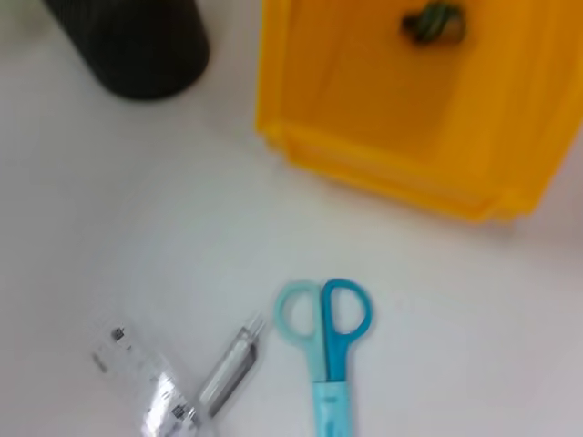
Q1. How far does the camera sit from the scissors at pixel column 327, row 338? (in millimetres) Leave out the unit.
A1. 294

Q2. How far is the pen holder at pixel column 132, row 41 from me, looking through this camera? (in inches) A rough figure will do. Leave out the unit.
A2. 12

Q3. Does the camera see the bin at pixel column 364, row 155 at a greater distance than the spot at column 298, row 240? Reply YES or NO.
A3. NO

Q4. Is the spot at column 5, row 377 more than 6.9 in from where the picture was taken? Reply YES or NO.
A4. YES

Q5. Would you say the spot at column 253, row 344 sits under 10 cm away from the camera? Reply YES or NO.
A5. NO

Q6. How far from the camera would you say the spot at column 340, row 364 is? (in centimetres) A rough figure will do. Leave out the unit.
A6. 29

